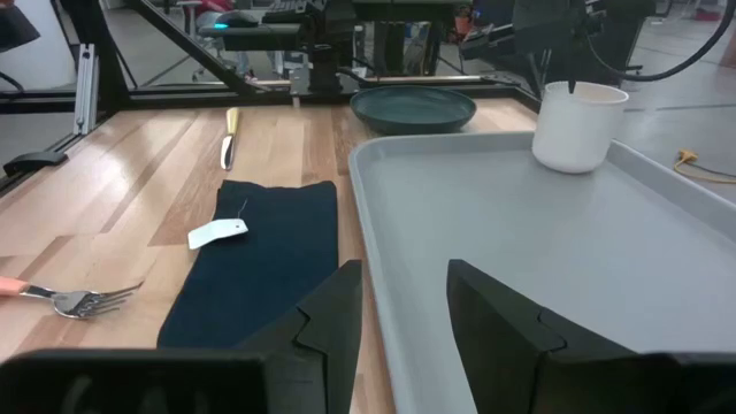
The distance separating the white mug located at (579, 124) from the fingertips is 0.39 m.
